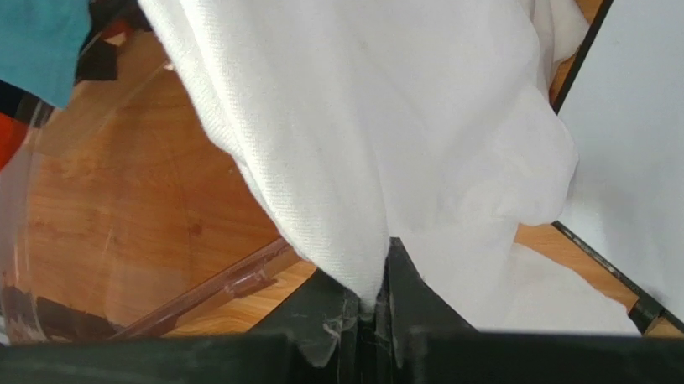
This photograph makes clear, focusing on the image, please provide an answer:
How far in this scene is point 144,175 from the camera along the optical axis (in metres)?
0.642

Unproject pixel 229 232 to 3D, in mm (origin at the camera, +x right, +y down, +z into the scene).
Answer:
(-111, 40, 547)

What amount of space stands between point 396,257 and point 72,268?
0.658 m

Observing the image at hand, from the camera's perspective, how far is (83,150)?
723mm

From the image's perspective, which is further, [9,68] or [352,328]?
[9,68]

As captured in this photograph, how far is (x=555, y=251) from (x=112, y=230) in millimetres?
505

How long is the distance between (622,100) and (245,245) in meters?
0.363

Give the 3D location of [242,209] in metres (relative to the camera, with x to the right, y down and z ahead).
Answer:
(-0.097, 0.017, 0.544)

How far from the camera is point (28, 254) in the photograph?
56.7 cm

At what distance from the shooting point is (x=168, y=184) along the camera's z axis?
0.616m

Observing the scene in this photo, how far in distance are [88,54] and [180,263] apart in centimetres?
25.0

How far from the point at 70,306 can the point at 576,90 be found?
608mm

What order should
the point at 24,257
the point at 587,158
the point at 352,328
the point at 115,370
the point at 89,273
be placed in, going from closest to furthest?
the point at 115,370 < the point at 352,328 < the point at 587,158 < the point at 24,257 < the point at 89,273

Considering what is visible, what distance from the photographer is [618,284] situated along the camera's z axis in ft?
1.120

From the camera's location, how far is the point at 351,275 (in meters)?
0.108

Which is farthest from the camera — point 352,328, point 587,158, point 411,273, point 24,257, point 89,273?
point 89,273

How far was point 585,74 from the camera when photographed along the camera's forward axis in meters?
0.303

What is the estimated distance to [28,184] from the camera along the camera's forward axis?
590 millimetres

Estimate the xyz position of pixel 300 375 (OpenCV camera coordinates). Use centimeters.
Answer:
(-0.3, 1.4, 4.2)

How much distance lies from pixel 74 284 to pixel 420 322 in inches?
26.64

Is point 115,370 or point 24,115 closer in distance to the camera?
point 115,370

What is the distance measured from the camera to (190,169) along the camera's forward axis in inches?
23.63

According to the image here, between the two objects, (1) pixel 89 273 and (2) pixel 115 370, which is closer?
(2) pixel 115 370
